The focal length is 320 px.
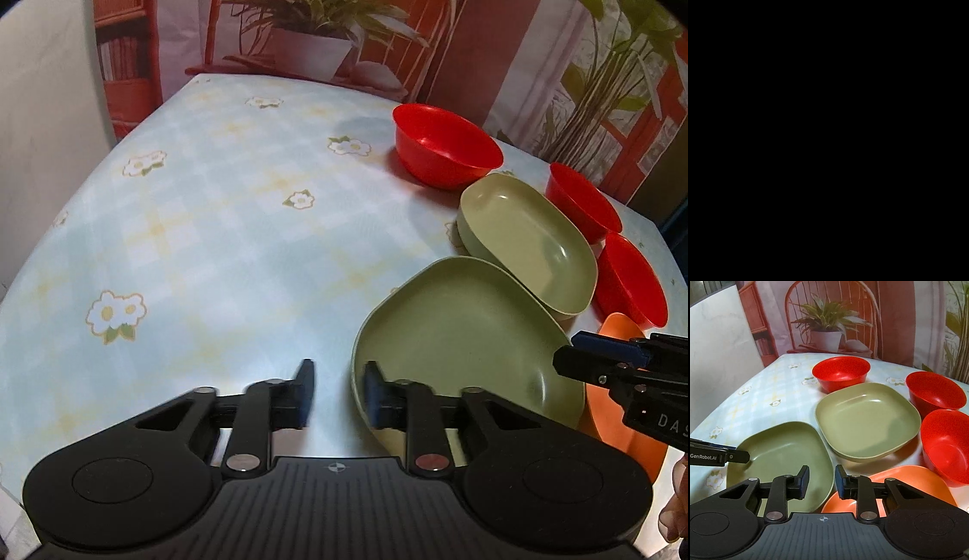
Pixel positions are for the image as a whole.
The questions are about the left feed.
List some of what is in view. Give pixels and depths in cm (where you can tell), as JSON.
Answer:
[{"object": "orange plate", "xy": [619, 330]}, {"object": "flowered tablecloth", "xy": [215, 215], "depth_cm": 21.7}]

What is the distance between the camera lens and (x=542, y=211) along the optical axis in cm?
26.8

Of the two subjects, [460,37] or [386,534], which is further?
[460,37]

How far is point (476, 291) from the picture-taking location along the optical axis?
20.1 cm

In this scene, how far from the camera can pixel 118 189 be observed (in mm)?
218

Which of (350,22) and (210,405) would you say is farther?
(350,22)

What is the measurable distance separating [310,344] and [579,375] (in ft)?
0.490

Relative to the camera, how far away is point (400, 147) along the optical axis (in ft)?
0.851

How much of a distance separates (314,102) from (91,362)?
0.348 metres

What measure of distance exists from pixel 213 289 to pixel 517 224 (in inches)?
10.42

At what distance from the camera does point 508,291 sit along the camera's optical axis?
192 mm

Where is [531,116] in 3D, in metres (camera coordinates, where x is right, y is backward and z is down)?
(0.321, -0.410, -0.288)

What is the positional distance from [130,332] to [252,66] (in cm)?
49.9

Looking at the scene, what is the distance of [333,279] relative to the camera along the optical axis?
204 mm

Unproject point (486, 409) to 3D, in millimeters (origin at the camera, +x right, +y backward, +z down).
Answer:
(43, -82, 35)

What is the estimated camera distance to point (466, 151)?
11.47 inches

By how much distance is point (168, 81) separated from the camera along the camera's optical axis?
1.537ft

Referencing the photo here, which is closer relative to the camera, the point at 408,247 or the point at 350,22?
the point at 408,247
